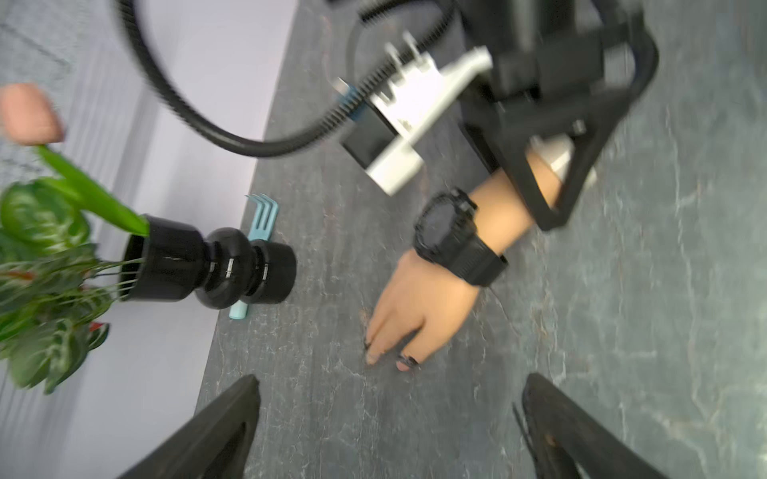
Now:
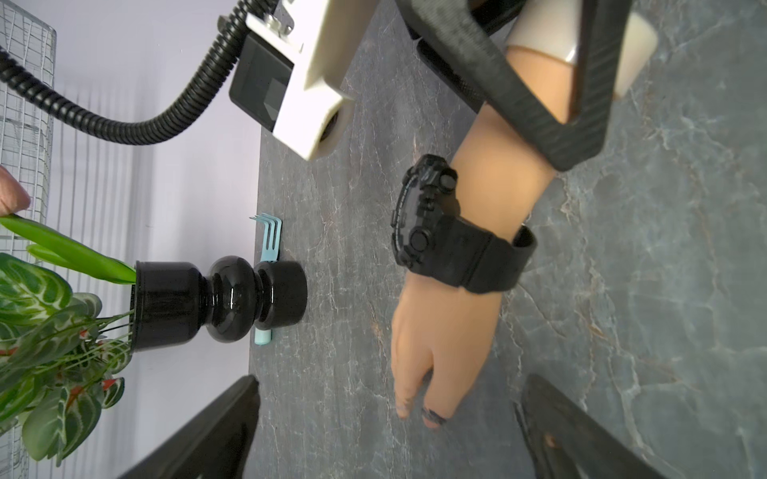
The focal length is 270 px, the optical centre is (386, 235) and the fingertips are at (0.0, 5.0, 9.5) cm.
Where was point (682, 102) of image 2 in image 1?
[618, 187]
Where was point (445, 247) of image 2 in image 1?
[463, 252]
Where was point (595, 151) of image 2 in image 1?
[562, 224]
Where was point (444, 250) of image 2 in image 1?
[461, 254]
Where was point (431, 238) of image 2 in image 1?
[459, 244]
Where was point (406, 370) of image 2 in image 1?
[397, 327]
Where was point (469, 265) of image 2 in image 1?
[473, 266]
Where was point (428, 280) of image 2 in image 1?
[441, 271]
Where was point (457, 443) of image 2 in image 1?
[423, 415]
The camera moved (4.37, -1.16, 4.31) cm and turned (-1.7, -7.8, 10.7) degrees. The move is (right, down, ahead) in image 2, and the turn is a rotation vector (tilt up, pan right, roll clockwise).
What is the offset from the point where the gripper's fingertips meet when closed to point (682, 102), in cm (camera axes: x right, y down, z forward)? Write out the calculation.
Match in image 1: (618, 187)
Lens distortion: small, but non-square pixels can throw off triangulation
Depth ≈ 13.7 cm
Right of the camera ≈ 15.1 cm
Down from the camera ≈ -6.4 cm
From the fingertips = (right, down, depth) − fingertips = (15.1, -6.4, 13.7) − (0.0, 5.0, 9.5) = (15.1, -11.4, 4.2) cm
Would the fingertips close on that exact spot? no
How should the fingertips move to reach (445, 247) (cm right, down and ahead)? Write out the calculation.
Match in image 1: (463, 252)
Lens distortion: small
Without the rotation = (463, 252) rotated by (1.7, 7.8, -10.7) degrees = (506, 226)
Parallax in x = 506 − 445 = 61 px
Pixels from centre = 506 − 386 = 120 px
Depth = (focal length × move right − pixels from centre × move ahead) ÷ parallax = (270 × 4.37 − 120 × 4.31) ÷ 61 = (1179.9 − 517.2) ÷ 61 = 662.7 ÷ 61 = 10.9 cm
Right of the camera = (x − centre x) × depth ÷ focal length = (445 − 386) × 10.9 ÷ 270 = 2.4 cm
Down from the camera = (y − centre y) × depth ÷ focal length = (247 − 235) × 10.9 ÷ 270 = 0.5 cm
From the fingertips = (right, down, depth) − fingertips = (2.4, 0.5, 10.9) − (0.0, 5.0, 9.5) = (2.4, -4.5, 1.4) cm
Would the fingertips close on that exact spot? no
